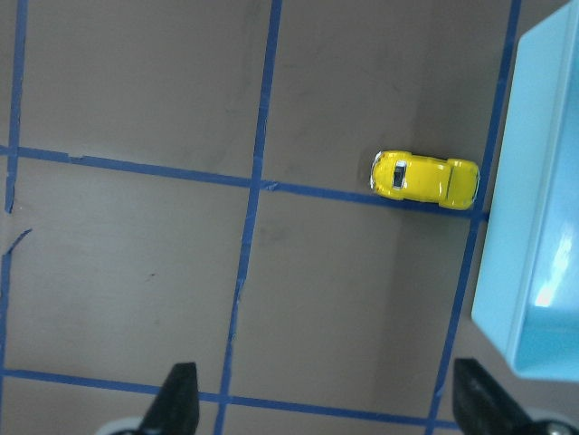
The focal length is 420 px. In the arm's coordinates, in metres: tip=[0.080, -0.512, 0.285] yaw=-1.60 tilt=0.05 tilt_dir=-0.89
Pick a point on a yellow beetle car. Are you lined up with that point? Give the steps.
Yellow beetle car: at (423, 180)
Going straight down, the gripper lands at: (292, 251)
Error right in the picture ≈ 0.127 m
Error up in the picture ≈ 0.072 m
Picture right, in the arm's axes = (cos(yaw), sin(yaw)) = (cos(-1.60), sin(-1.60)) = (-0.029, -1.000)
Picture up, in the arm's axes = (-sin(yaw), cos(yaw)) = (1.000, -0.029)
Move = error right * picture right + error up * picture up = 0.127 * (-0.029, -1.000) + 0.072 * (1.000, -0.029) = (0.068, -0.129) m
Goal = tip + move = (0.080, -0.512) + (0.068, -0.129) = (0.148, -0.641) m
Length of the move = sqrt(0.068^2 + (-0.129)^2) = 0.146 m
Lined up (within 0.02 m)? 0.146 >= 0.02, so no
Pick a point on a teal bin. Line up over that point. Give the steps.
Teal bin: at (516, 227)
Going straight down, the gripper lands at: (292, 251)
Error right in the picture ≈ 0.204 m
Error up in the picture ≈ 0.027 m
Picture right, in the arm's axes = (cos(yaw), sin(yaw)) = (cos(-1.60), sin(-1.60)) = (-0.029, -1.000)
Picture up, in the arm's axes = (-sin(yaw), cos(yaw)) = (1.000, -0.029)
Move = error right * picture right + error up * picture up = 0.204 * (-0.029, -1.000) + 0.027 * (1.000, -0.029) = (0.021, -0.205) m
Goal = tip + move = (0.080, -0.512) + (0.021, -0.205) = (0.101, -0.717) m
Length of the move = sqrt(0.021^2 + (-0.205)^2) = 0.206 m
Lined up before the move (within 0.02 m)? 0.206 >= 0.02, so no
